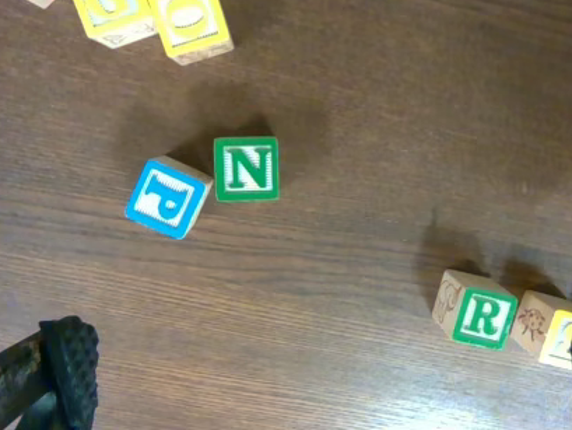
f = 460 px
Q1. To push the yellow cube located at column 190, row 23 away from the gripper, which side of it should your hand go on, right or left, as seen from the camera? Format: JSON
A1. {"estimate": "right"}

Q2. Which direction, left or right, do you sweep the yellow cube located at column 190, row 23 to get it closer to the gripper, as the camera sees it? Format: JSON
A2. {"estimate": "right"}

